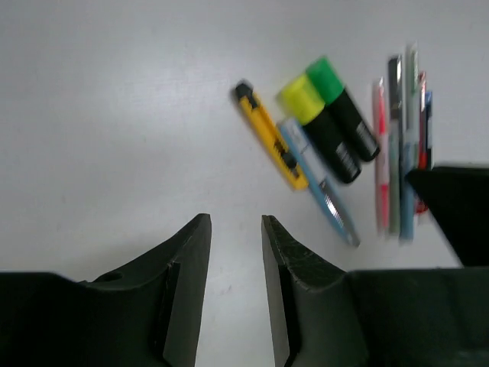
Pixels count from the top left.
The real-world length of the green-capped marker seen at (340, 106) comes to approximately 10.3 cm.
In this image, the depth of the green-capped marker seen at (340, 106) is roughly 25.3 cm.
